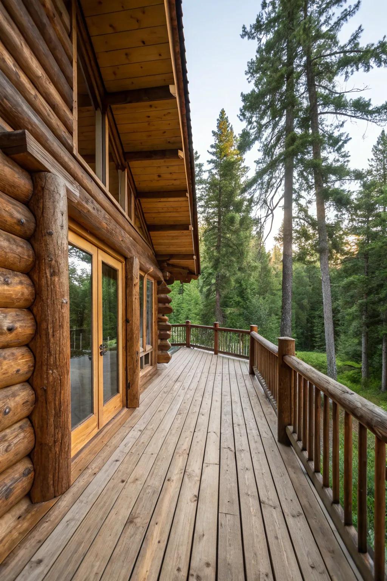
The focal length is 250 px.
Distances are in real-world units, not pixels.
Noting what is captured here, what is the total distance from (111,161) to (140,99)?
35.2 inches

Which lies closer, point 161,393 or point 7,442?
point 7,442

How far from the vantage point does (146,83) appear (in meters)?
2.57

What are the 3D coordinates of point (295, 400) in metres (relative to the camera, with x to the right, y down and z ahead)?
(1.05, 1.13, 2.55)

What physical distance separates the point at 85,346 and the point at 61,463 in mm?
965

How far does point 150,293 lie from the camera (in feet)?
18.3

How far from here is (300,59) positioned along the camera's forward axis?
27.0 ft

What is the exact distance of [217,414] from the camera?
11.4 feet

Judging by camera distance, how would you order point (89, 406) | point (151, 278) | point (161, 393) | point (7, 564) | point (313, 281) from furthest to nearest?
point (313, 281)
point (151, 278)
point (161, 393)
point (89, 406)
point (7, 564)

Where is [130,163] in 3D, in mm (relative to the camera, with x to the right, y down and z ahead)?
(-913, -1834, 3588)

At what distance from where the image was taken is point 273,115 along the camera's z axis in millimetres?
8484

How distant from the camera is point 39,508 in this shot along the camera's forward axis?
1696 mm

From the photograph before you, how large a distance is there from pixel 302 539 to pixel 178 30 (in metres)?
4.07

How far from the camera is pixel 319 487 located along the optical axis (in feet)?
6.15

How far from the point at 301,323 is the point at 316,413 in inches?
907

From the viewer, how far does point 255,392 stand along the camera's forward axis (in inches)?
173

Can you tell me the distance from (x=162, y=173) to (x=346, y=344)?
16037 mm

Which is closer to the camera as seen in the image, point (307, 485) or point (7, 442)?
point (7, 442)

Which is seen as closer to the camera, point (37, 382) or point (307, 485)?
point (37, 382)

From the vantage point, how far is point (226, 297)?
16.3 meters

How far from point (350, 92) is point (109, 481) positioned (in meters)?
11.6

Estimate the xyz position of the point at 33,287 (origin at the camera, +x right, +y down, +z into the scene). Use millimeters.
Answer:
(-1105, -20, 1703)

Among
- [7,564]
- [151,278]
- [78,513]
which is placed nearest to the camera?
[7,564]
